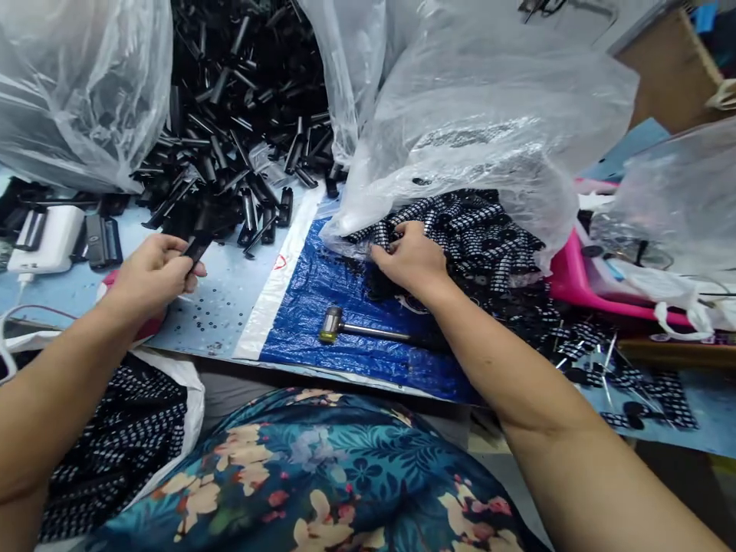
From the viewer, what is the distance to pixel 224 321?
31.4 centimetres

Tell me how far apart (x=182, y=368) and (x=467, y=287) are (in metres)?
0.47

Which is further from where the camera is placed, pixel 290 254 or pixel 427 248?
pixel 290 254

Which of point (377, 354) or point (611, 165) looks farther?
point (611, 165)

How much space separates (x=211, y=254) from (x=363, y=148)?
0.34 metres

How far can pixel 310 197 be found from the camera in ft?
1.43

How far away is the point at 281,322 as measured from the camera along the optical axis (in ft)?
1.08

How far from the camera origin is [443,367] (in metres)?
0.37

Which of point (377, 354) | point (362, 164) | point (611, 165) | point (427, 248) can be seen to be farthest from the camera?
point (611, 165)

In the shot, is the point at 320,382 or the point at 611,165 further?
the point at 611,165

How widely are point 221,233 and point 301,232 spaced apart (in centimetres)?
13.6

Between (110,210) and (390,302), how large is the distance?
0.53 meters

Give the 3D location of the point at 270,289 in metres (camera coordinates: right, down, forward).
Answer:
(-0.147, 0.027, 0.339)

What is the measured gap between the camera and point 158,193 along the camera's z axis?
0.30 meters

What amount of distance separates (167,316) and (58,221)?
288mm

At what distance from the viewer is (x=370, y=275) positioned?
0.40m

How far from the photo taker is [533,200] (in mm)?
252

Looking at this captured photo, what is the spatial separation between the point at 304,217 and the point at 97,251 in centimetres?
33.5

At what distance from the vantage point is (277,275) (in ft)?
1.15

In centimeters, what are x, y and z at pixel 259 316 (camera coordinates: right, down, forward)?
(-15.6, 7.7, 32.1)

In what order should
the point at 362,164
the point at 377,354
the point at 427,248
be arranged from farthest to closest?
the point at 362,164 → the point at 377,354 → the point at 427,248

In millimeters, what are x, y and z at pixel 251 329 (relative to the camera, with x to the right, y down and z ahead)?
(-164, 100, 312)

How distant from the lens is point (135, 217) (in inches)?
13.56
